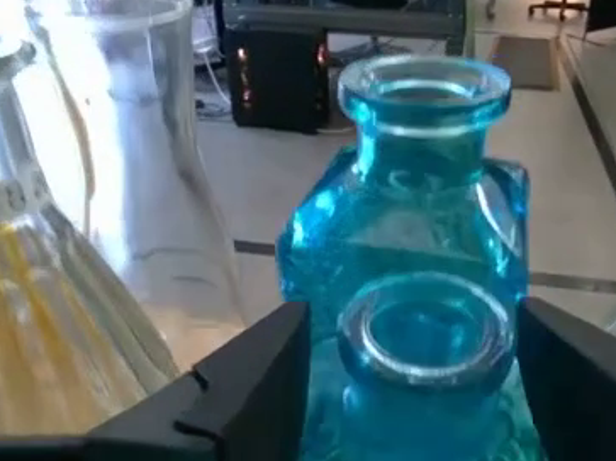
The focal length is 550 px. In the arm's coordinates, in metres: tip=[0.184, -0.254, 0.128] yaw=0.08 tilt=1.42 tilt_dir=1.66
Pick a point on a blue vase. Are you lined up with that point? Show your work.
Blue vase: at (403, 238)
Going straight down, the gripper lands at: (419, 347)
Gap right in the image ≈ -0.002 m
Gap up in the image ≈ 0.033 m
Image right, in the arm's axes = (cos(yaw), sin(yaw)) = (cos(0.08), sin(0.08)) = (0.997, 0.080)
Image up, in the arm's axes = (-sin(yaw), cos(yaw)) = (-0.080, 0.997)
Move = gap right × image right + gap up × image up = -0.002 × (0.997, 0.080) + 0.033 × (-0.080, 0.997) = (-0.005, 0.033) m
Goal = tip + move = (0.184, -0.254) + (-0.005, 0.033) = (0.179, -0.221) m
Length of the move = √((-0.005)² + 0.033²) = 0.033 m
Lined up (within 0.02 m)? 0.033 ≥ 0.02, so no
